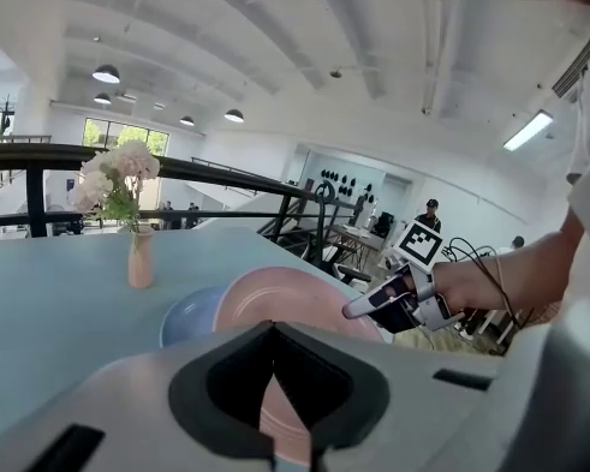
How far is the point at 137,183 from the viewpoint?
0.225 m

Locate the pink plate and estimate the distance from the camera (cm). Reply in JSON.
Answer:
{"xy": [290, 303], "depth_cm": 27.1}

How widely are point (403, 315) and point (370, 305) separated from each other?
6.3 cm

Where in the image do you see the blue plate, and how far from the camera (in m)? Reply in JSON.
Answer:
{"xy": [188, 317], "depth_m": 0.278}

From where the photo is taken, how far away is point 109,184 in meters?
0.166

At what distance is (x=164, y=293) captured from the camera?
323 mm

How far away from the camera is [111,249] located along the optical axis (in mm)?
355

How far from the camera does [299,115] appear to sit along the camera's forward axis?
4.414m

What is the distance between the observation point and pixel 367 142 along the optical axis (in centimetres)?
376.4

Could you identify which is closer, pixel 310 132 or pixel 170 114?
pixel 310 132

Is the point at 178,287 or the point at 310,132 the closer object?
the point at 178,287

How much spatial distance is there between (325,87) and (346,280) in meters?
5.012

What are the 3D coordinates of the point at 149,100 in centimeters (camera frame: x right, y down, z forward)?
(-465.4, -457.5, 394.4)

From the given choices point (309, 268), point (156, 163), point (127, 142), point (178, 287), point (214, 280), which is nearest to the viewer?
point (127, 142)

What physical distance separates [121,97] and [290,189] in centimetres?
674.0

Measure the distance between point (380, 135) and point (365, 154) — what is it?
54.9 cm

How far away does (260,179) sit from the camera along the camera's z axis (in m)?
1.054

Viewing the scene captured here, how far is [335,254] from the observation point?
1.776 m

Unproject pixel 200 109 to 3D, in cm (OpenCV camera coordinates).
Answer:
(-356.9, -499.0, 558.2)
